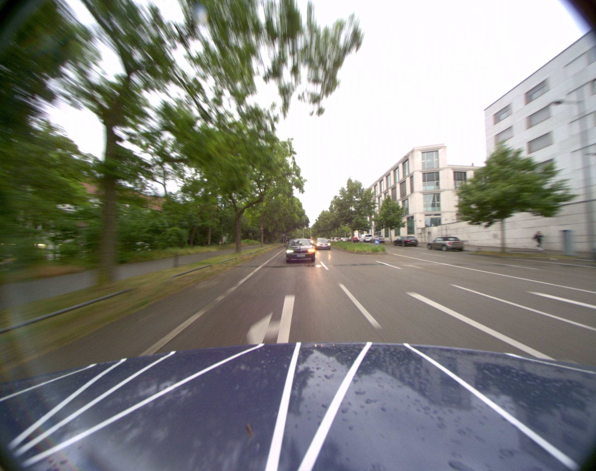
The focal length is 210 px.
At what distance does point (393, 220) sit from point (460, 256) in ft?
58.9

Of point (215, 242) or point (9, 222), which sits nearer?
point (9, 222)

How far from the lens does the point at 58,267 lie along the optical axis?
8.49 meters

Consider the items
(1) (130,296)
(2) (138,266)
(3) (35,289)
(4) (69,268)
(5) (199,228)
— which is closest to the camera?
(1) (130,296)

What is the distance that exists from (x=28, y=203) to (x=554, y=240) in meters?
34.6

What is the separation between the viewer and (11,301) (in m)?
5.34

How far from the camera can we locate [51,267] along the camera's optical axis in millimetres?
8039

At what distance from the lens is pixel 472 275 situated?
837cm

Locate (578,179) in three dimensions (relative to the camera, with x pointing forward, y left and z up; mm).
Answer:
(19836, -26465, 5545)

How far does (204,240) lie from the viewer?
77.8ft

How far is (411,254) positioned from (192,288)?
1700 centimetres

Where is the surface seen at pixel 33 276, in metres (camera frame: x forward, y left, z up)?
(7.28, 9.24, -1.35)

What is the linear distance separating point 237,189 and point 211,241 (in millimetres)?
19265

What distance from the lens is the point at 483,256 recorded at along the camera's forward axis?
52.6ft

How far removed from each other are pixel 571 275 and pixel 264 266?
1374 cm

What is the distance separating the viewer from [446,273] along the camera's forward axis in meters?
8.82

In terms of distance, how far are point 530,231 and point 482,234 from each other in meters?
5.09

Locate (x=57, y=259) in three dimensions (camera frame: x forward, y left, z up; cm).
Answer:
(832, 960, -85)

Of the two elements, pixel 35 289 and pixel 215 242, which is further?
pixel 215 242

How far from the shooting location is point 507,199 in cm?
1471

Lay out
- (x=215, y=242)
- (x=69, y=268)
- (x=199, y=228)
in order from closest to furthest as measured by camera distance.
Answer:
1. (x=69, y=268)
2. (x=199, y=228)
3. (x=215, y=242)

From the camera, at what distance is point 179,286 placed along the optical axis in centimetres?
644
